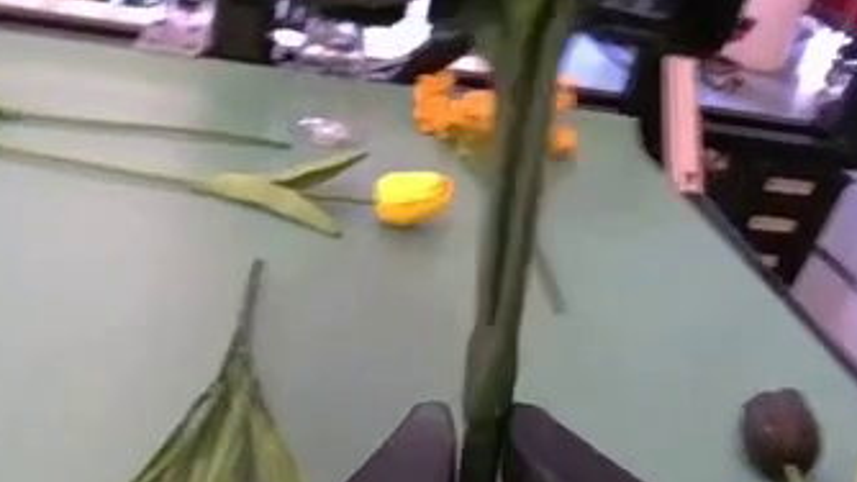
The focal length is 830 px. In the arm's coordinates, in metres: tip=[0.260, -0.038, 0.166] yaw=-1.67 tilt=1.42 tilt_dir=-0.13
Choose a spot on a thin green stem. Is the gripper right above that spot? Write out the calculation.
Thin green stem: at (499, 296)
Going straight down, the gripper lands at: (478, 447)
Gap right in the image ≈ -0.001 m
Gap up in the image ≈ 0.005 m
Image right, in the arm's axes = (cos(yaw), sin(yaw)) = (cos(-1.67), sin(-1.67)) = (-0.099, -0.995)
Image up, in the arm's axes = (-sin(yaw), cos(yaw)) = (0.995, -0.099)
Move = gap right × image right + gap up × image up = -0.001 × (-0.099, -0.995) + 0.005 × (0.995, -0.099) = (0.005, 0.001) m
Target = tip + move = (0.260, -0.038) + (0.005, 0.001) = (0.265, -0.037) m
Distance to move = √(0.005² + 0.001²) = 0.005 m
Lined up (within 0.02 m)? 0.005 < 0.02, so yes
